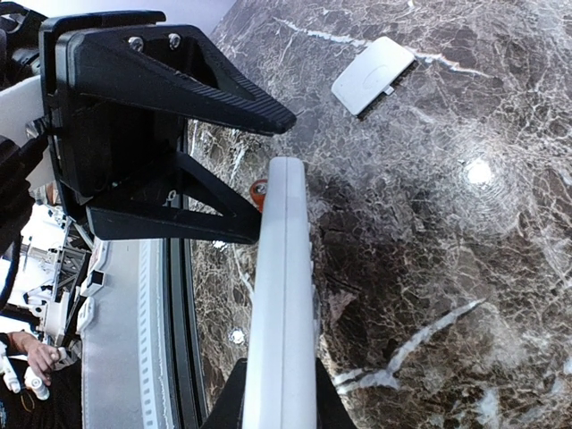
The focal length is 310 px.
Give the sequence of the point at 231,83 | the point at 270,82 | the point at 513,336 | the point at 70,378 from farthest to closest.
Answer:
the point at 70,378 > the point at 270,82 > the point at 231,83 > the point at 513,336

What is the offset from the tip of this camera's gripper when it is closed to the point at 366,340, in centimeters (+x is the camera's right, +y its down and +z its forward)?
(3.7, 0.0, 2.4)

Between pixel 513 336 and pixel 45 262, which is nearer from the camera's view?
pixel 513 336

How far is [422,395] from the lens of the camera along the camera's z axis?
9.1cm

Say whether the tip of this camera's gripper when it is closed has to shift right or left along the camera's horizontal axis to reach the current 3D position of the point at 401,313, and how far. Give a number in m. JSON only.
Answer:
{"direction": "right", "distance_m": 0.048}

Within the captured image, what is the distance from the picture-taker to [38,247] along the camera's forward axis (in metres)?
2.559

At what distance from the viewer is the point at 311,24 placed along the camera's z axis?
236 millimetres

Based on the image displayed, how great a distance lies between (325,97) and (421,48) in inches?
2.76

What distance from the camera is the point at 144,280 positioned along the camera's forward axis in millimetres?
325

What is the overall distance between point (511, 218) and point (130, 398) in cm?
37.4

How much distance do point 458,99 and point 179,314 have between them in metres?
0.251

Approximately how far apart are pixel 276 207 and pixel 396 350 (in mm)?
73

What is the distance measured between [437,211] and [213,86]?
0.339 feet

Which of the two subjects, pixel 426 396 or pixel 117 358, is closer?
pixel 426 396

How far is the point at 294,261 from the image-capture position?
0.089 meters

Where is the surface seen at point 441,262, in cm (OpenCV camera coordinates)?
(6.2, 1.8, 10.4)

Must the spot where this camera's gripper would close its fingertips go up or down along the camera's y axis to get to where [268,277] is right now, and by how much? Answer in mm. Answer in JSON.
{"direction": "up", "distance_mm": 34}

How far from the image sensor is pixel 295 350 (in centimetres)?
6.8

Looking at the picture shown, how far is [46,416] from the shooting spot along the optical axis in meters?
0.521

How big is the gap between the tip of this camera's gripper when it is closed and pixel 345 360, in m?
0.041

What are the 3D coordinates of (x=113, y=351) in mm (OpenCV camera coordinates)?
(-232, 192, 359)

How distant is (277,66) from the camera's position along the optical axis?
25.4 centimetres

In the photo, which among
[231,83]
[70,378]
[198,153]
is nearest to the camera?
[231,83]

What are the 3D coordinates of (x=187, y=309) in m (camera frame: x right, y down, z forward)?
(-0.074, 0.077, 0.235)

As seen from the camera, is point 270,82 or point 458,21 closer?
point 458,21

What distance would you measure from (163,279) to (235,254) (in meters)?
0.126

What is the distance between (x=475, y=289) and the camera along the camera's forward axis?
91 mm
